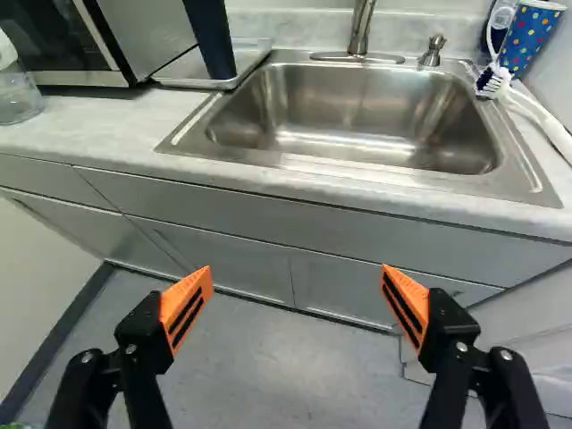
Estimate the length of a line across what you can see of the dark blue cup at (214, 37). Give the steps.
Physical span ≈ 7.2 cm
Edge pixels: (198, 41), (229, 35)
Apparent span = sqrt((229 - 198)^2 + (41 - 35)^2) = 32 px
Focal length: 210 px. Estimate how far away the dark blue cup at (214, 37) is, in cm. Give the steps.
Distance = focal length * physical span / apparent span = 210 * 7.2 / 32 = 47.2 cm
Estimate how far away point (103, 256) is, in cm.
104.4
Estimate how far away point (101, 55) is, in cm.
43.1
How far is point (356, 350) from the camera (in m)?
0.934
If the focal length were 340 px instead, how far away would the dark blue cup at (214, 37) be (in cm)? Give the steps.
Distance = focal length * physical span / apparent span = 340 * 7.2 / 32 = 76.5 cm
